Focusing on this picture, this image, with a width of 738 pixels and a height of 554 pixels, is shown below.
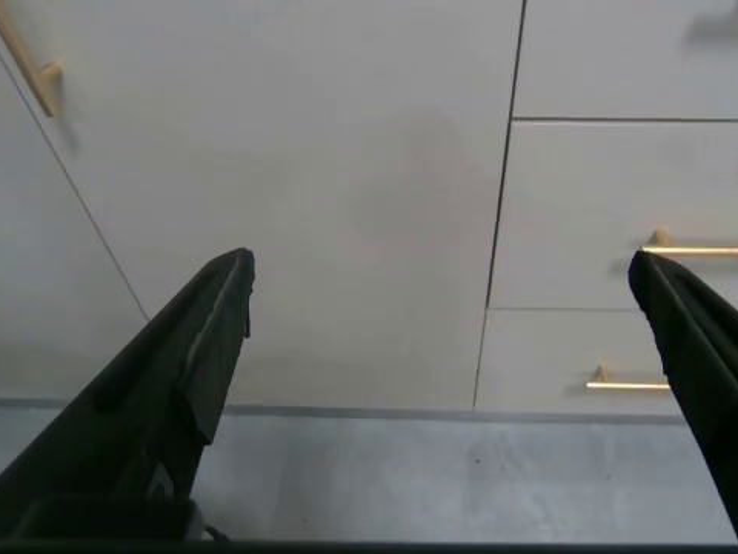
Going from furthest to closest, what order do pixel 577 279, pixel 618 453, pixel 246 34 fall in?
1. pixel 618 453
2. pixel 577 279
3. pixel 246 34

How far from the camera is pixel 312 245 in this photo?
1.589ft

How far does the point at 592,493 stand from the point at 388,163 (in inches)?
21.46

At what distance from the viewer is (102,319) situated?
23.52 inches

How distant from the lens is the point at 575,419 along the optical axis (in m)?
0.718

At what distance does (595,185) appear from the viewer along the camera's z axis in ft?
1.330

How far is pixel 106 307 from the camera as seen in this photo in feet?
1.898

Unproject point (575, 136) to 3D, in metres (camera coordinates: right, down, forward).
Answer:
(0.159, -0.108, 0.376)

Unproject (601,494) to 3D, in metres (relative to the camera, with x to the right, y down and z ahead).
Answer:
(0.316, 0.296, 0.663)

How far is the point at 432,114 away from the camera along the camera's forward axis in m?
0.376

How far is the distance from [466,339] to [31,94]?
45.4 cm

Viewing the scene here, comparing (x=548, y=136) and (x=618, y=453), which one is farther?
(x=618, y=453)

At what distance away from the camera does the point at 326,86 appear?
369 millimetres

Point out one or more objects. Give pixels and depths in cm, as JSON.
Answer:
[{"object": "drawers", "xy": [688, 194], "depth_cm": 40.4}]

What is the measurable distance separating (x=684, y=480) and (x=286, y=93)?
0.710m

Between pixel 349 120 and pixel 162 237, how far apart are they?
0.742ft

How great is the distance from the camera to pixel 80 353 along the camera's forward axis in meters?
0.658

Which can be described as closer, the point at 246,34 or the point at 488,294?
the point at 246,34
